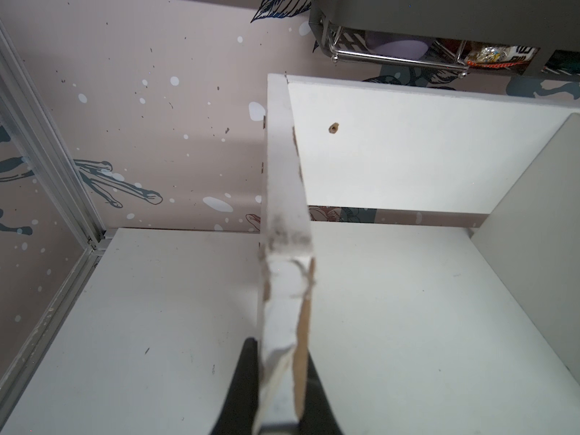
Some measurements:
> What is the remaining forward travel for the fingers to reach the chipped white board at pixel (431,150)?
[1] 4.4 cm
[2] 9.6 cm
[2] 9.6 cm
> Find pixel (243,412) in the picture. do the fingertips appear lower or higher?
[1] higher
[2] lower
[1] higher
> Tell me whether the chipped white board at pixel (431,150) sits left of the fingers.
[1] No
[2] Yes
[1] No
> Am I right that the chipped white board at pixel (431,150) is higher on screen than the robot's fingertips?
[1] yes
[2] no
[1] yes
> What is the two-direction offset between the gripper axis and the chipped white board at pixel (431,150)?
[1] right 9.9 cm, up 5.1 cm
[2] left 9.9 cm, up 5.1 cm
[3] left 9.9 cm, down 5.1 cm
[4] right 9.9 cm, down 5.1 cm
[1] right 9.9 cm, up 5.1 cm
